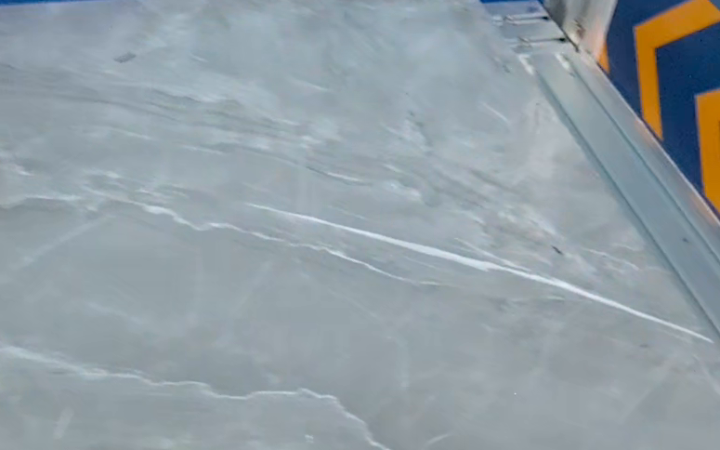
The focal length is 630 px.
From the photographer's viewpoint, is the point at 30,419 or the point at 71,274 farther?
the point at 71,274

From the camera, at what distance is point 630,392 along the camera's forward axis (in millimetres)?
251

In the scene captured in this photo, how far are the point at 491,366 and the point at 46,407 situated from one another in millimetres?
175

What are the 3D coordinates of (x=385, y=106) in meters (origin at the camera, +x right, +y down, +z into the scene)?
(0.018, -0.062, 0.388)

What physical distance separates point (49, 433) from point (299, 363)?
9.3 centimetres

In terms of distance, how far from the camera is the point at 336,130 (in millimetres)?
371

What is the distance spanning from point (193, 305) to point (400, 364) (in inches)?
3.68

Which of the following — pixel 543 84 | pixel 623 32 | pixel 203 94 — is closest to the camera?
pixel 203 94

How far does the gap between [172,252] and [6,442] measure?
0.10m

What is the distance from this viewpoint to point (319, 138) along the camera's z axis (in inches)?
14.37

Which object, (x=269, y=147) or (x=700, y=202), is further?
(x=700, y=202)

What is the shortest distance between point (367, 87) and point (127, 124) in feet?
0.44

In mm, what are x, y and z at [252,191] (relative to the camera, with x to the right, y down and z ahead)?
(-52, -13, 335)

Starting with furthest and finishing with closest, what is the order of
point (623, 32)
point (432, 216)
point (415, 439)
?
point (623, 32), point (432, 216), point (415, 439)

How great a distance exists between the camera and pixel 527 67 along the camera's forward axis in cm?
42.8

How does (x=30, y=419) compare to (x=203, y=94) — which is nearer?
(x=30, y=419)

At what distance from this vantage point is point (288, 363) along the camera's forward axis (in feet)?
0.86

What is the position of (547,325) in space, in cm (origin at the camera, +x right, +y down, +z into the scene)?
(8.7, 4.3, 27.7)

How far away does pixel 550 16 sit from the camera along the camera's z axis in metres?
0.51

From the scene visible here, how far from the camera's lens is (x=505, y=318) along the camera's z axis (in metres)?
0.28

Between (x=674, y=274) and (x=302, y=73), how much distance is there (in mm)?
244

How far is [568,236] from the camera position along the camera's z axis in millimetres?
317

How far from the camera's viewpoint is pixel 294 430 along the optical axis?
0.24 metres
